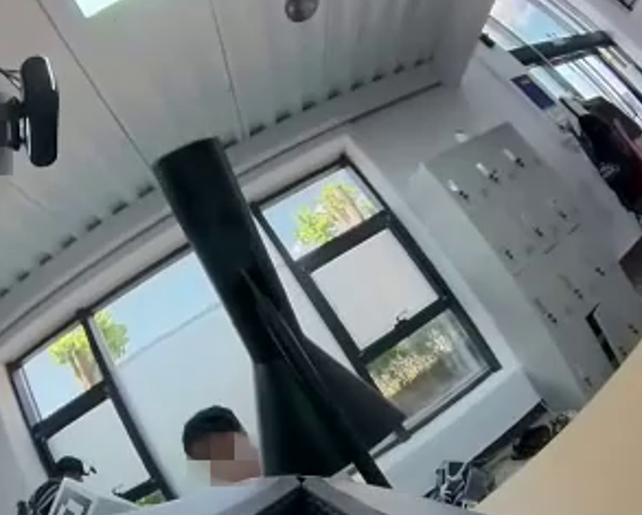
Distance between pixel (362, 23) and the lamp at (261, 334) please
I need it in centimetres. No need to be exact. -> 258 cm
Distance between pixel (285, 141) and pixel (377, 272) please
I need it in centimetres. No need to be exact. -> 122 cm
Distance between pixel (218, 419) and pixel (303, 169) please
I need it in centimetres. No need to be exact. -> 218 cm
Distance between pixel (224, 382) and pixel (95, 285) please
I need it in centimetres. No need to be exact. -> 124 cm
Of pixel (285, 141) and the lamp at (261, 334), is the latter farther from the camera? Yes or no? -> no
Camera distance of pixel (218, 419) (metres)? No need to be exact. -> 0.93 m
